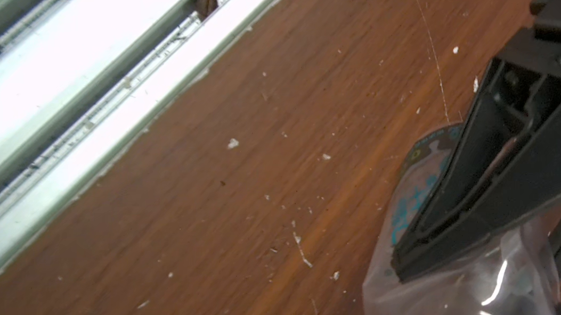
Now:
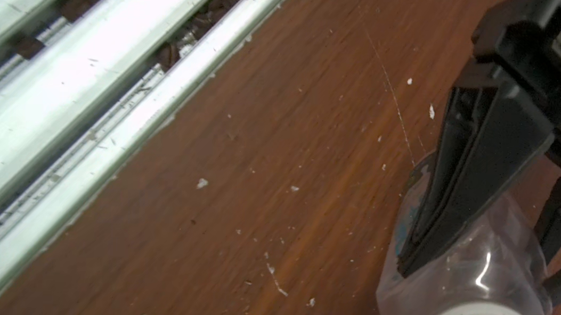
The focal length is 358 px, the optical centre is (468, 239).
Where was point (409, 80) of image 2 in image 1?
[455, 49]
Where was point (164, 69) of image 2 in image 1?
[201, 18]
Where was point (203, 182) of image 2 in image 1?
[234, 143]
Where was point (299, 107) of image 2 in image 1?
[337, 70]
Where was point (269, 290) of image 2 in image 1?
[294, 259]
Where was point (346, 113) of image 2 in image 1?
[385, 80]
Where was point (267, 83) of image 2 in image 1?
[305, 41]
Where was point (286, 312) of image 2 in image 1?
[309, 283]
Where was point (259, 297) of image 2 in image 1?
[283, 265]
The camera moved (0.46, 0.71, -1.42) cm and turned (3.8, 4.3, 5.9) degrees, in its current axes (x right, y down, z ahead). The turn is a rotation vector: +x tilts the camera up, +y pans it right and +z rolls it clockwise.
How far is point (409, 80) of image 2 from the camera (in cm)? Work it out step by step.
In image 1: (455, 49)
Lens distortion: small, but non-square pixels can throw off triangulation
Depth: about 25.0 cm
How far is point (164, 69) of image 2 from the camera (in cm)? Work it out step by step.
In image 1: (201, 18)
Lens distortion: small, but non-square pixels can throw off triangulation
Depth: about 17.0 cm
